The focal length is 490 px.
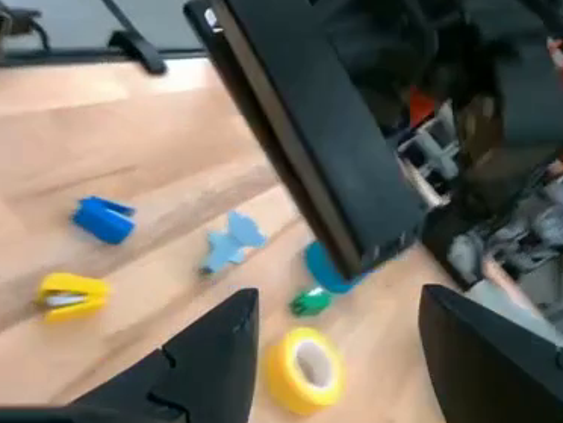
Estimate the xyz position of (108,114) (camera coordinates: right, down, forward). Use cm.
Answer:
(-15.1, -8.4, 43.2)

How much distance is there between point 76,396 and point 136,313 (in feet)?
0.227

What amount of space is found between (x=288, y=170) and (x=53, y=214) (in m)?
0.203

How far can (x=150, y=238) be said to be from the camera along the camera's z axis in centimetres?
37.5

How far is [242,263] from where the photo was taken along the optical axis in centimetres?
42.4

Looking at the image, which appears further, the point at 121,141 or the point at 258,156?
the point at 258,156

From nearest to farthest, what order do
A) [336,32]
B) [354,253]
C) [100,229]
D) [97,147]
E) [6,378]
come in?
[354,253] → [336,32] → [6,378] → [100,229] → [97,147]

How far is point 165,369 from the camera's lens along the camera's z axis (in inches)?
2.64

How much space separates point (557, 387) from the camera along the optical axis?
61 mm

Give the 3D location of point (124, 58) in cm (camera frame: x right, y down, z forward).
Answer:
(-15.8, -15.4, 50.0)

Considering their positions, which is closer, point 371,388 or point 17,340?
point 17,340

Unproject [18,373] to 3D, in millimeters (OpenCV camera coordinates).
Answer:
(-139, 86, 259)

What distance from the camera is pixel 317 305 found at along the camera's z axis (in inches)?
16.85

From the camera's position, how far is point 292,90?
0.607ft

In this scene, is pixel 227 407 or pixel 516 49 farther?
pixel 516 49

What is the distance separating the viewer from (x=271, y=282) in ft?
1.421

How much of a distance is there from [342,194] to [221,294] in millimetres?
226

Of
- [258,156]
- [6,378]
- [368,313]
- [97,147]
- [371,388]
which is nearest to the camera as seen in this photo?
[6,378]

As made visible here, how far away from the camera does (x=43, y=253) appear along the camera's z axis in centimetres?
31.0

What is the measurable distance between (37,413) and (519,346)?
0.066 meters

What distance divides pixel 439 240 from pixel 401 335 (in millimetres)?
213

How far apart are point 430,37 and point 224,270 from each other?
25.9 centimetres

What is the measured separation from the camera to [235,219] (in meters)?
0.384
